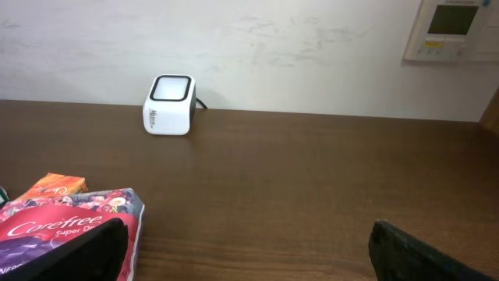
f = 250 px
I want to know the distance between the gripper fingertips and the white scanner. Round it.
42 centimetres
